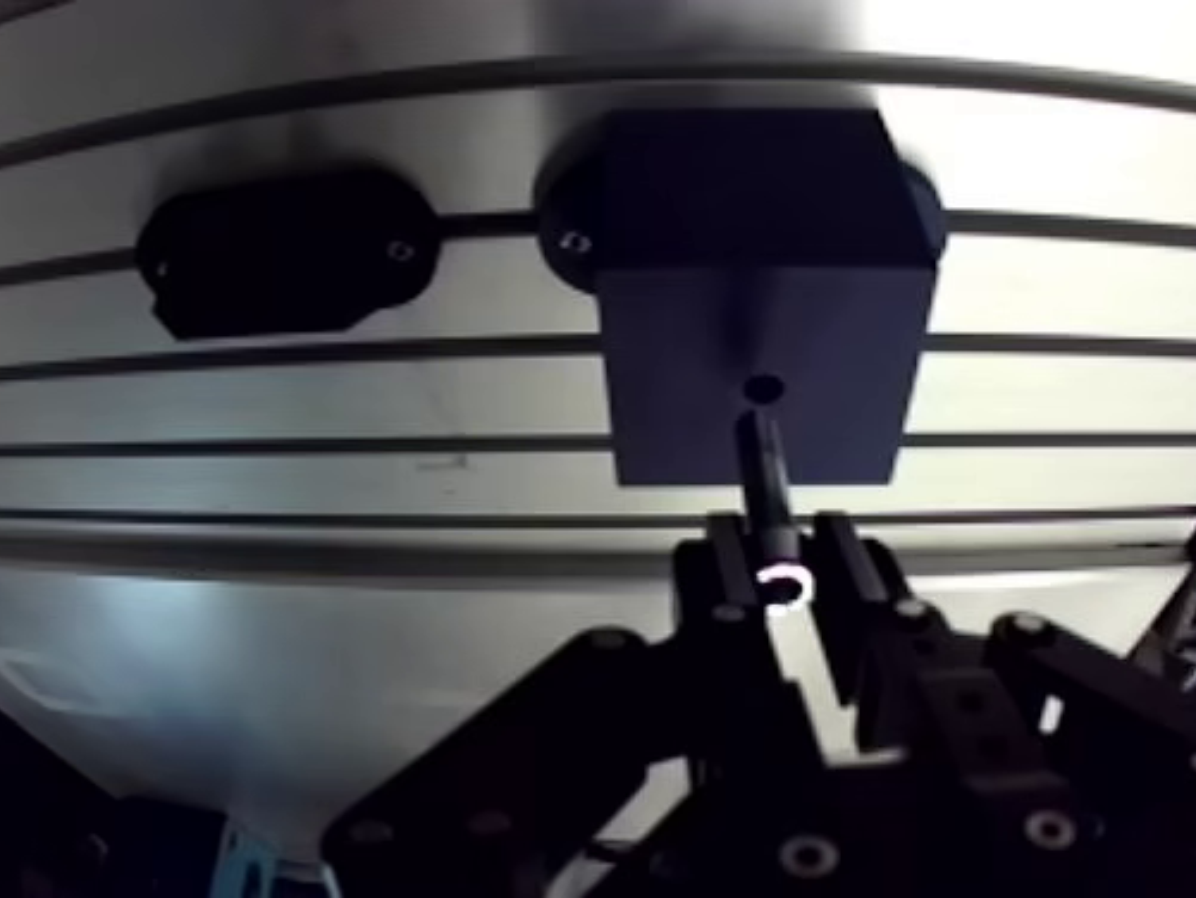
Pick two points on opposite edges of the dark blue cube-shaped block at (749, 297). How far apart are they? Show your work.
Actual span ≈ 7.3 cm
Edges: (598, 297), (929, 297)
Span in pixels = 929 - 598 = 331 px
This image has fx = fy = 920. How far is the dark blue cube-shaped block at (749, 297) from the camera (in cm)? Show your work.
Distance from the camera = focal length × actual span / span in pixels = 920 × 7.3 / 331 = 20.3 cm
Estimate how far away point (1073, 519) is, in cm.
36.8
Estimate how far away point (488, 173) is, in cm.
25.4
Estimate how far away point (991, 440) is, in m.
0.33
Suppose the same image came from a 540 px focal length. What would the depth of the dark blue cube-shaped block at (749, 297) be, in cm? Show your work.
Distance from the camera = focal length × actual span / span in pixels = 540 × 7.3 / 331 = 11.9 cm
